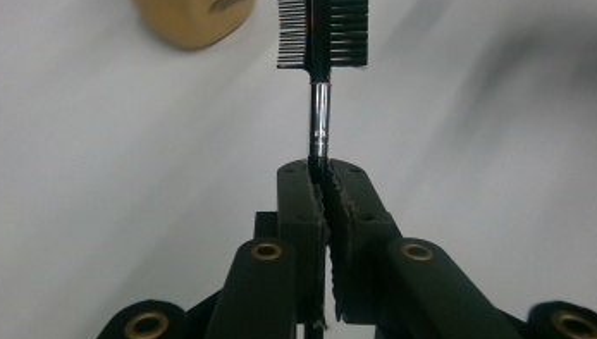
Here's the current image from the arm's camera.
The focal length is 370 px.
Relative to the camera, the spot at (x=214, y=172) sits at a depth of 21.6 cm.
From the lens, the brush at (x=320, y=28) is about 9.4 cm away.
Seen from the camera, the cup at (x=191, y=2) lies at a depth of 21.5 cm.
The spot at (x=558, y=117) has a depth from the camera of 27.4 cm.
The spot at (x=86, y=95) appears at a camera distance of 22.6 cm.
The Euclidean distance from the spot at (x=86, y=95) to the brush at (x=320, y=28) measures 19.0 cm.
